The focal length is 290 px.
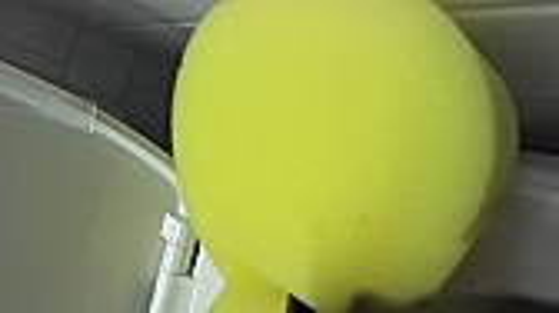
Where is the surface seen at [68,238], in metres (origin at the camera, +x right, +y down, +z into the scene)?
(-0.154, 0.060, 0.219)

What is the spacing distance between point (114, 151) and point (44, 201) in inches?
2.29

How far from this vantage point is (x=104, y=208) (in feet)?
0.75

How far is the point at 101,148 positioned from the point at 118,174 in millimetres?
24

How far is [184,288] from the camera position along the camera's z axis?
23.4cm

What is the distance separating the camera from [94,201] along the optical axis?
0.23 metres

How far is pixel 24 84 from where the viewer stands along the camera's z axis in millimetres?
185

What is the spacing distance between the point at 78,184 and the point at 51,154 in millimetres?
28

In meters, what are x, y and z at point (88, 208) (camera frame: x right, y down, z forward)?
(-0.142, 0.038, 0.224)

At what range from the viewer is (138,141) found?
233mm

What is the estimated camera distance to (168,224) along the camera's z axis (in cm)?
23.9

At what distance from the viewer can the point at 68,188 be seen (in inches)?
8.49

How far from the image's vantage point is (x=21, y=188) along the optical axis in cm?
20.1

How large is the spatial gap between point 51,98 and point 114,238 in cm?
11.4

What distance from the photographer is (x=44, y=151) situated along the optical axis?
0.20 meters

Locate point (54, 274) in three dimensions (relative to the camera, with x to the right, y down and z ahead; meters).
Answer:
(-0.163, 0.087, 0.217)

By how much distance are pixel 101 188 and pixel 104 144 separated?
0.03m
